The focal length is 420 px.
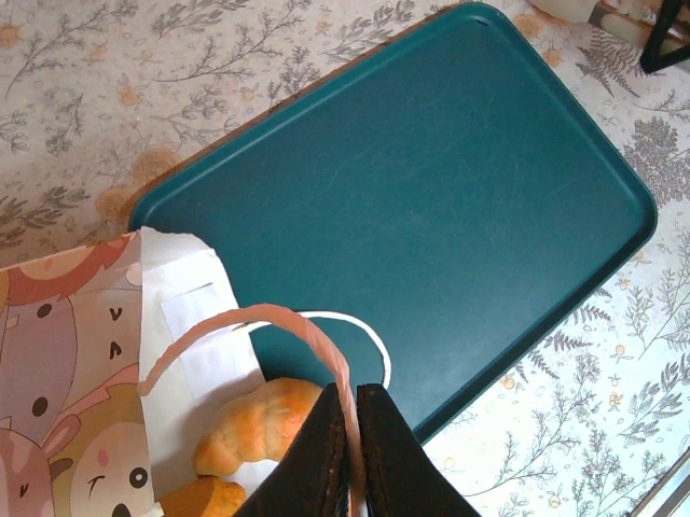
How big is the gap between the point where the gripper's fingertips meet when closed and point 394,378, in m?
0.231

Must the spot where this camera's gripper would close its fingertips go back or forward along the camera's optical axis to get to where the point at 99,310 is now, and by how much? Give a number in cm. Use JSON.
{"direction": "forward", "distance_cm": 5.4}

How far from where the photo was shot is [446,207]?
0.348 m

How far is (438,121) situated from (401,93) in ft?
0.131

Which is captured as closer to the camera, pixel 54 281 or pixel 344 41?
pixel 54 281

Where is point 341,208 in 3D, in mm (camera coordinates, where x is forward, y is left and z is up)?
(336, 3, 39)

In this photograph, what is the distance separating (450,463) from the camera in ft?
1.032

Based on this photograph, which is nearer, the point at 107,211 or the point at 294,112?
the point at 107,211

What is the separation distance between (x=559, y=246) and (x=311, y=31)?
284 mm

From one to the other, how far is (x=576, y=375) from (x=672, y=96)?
0.970ft

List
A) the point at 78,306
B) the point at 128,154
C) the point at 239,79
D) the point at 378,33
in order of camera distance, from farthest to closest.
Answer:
the point at 378,33, the point at 239,79, the point at 128,154, the point at 78,306

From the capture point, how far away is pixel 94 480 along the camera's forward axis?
0.125 metres

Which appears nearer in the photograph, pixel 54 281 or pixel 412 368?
pixel 54 281

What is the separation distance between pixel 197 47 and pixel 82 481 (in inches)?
13.18

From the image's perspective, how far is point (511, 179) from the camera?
14.19 inches

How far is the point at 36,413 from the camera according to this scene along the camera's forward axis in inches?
5.36

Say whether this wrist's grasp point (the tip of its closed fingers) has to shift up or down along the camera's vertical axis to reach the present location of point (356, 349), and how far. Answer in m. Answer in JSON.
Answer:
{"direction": "down", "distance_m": 0.036}

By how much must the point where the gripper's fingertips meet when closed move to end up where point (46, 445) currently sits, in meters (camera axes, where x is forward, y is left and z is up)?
(0.036, 0.096, -0.027)

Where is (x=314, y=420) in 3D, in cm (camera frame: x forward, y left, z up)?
(7.3, 0.5, -2.8)

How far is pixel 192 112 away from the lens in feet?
1.113

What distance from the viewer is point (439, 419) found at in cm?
31.4

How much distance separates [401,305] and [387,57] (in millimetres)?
215

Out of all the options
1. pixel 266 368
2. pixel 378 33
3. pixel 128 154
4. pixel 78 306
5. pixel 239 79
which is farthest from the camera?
pixel 378 33

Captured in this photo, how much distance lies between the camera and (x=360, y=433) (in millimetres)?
77

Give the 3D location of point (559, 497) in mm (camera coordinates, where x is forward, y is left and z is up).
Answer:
(321, -165, -185)

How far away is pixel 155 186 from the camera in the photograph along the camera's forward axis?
0.313m

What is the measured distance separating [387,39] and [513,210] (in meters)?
0.190
